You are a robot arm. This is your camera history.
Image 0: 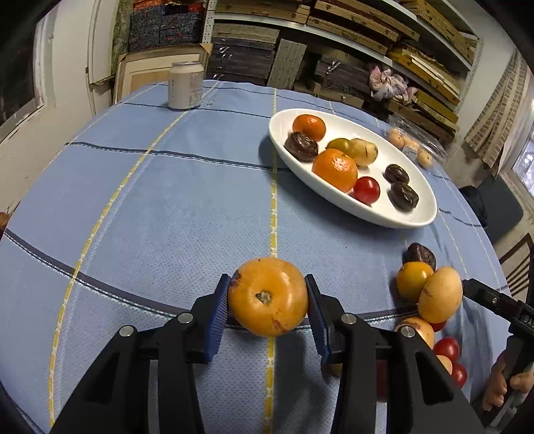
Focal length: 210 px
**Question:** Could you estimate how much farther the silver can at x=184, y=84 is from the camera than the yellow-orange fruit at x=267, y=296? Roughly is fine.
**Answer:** 7 inches

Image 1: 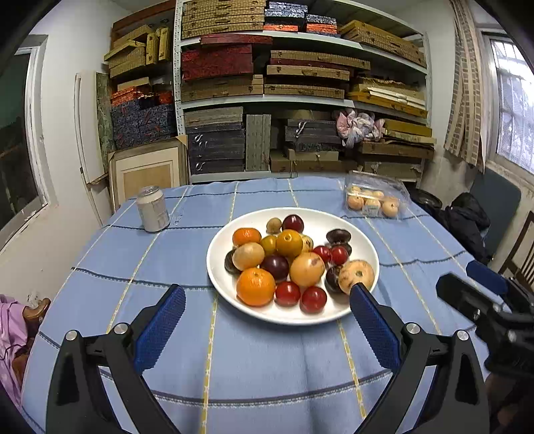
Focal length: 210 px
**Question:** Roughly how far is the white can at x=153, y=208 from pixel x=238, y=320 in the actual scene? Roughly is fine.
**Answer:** 11 inches

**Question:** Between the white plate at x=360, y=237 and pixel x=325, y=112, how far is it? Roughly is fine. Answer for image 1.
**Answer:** 50 inches

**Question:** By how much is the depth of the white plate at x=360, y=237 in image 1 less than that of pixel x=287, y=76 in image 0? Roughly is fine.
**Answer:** 28 inches

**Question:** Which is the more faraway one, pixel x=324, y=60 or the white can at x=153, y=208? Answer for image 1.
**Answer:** pixel x=324, y=60

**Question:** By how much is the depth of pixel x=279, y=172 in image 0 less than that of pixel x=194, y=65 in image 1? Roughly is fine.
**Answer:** 26 inches

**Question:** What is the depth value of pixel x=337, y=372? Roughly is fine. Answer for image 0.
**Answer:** 4 inches

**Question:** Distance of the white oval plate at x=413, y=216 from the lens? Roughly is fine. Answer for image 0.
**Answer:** 8 inches

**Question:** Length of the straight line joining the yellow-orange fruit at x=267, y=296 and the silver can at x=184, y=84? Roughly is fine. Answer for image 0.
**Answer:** 14 inches

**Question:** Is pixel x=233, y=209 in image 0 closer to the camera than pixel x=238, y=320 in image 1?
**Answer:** yes

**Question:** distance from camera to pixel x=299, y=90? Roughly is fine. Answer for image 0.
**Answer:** 43 inches

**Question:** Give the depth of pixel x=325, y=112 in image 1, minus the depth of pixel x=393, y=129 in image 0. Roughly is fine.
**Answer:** 34 inches

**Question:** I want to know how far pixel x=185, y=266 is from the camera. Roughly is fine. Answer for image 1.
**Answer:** 13 inches

